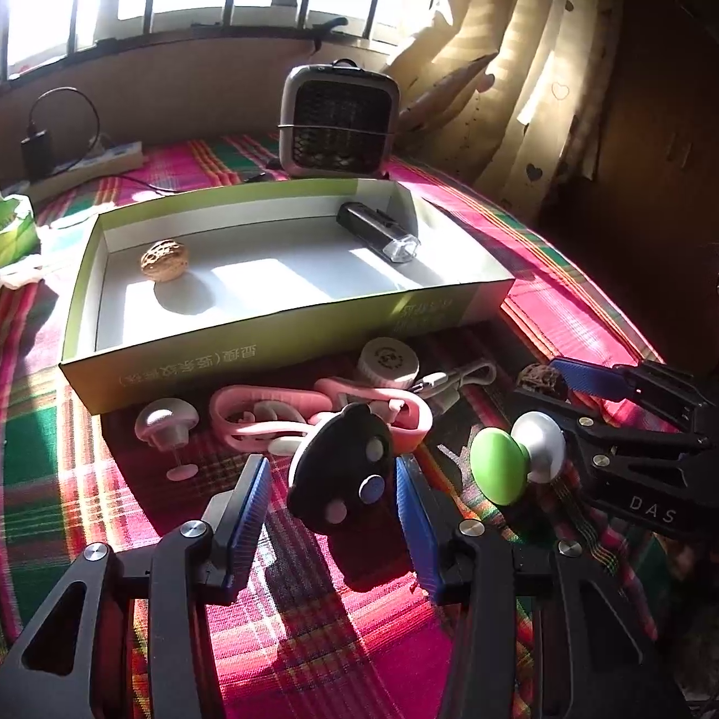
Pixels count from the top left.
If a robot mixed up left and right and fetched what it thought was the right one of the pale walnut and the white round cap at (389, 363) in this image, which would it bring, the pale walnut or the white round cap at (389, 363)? The pale walnut
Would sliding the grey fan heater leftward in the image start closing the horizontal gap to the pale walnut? Yes
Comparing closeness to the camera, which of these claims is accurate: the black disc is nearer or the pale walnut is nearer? The black disc is nearer
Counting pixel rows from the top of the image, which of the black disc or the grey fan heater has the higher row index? The black disc
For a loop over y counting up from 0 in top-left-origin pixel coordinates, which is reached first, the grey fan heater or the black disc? The grey fan heater
